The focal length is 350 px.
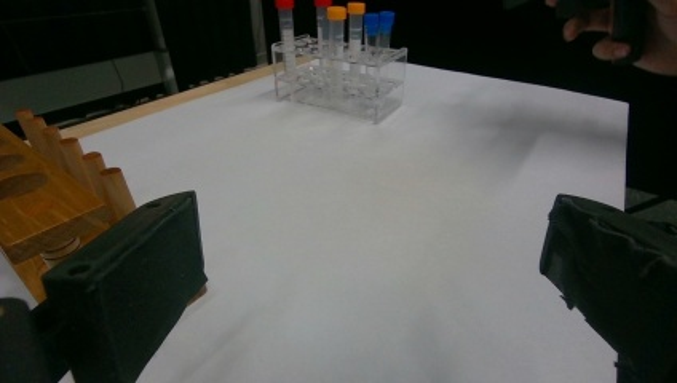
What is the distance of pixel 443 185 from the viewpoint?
0.311 meters

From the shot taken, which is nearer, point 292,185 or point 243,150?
point 292,185

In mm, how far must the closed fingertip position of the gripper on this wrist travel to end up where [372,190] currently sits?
192

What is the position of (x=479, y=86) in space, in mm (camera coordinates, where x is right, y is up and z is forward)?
(221, 165, 542)

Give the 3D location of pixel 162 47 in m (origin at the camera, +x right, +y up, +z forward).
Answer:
(-0.838, 0.690, 1.635)

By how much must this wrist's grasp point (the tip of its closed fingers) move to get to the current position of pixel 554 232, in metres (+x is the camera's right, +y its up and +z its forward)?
(0.044, -0.002, -0.029)

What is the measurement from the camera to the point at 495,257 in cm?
23.6

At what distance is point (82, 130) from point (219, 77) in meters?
2.238

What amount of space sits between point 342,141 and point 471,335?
24.6 cm

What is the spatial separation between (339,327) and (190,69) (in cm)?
249.1

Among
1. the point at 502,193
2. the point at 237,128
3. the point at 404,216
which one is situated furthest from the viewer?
the point at 237,128

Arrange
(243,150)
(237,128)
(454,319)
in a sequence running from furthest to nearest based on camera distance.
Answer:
(237,128), (243,150), (454,319)

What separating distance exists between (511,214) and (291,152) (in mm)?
214

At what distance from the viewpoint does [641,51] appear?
33.9 cm

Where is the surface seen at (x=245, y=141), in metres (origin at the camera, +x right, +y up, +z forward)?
(-0.103, 0.056, 0.381)

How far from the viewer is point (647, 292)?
6.2 cm

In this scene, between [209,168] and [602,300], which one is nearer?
[602,300]

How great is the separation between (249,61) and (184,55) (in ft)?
1.775

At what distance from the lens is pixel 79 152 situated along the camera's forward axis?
0.719 feet

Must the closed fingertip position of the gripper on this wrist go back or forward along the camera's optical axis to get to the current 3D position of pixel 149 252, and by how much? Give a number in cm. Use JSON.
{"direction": "back", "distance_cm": 4.9}

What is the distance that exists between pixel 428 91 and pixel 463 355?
16.49 inches

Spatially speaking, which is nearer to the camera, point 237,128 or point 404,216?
point 404,216

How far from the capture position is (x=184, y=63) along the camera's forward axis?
225.2cm

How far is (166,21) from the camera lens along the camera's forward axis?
206.6cm

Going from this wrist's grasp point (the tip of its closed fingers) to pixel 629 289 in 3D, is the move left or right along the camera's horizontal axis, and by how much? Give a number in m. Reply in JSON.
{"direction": "right", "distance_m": 0.046}

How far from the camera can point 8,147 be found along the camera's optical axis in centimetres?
18.6

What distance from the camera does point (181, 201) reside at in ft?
0.249
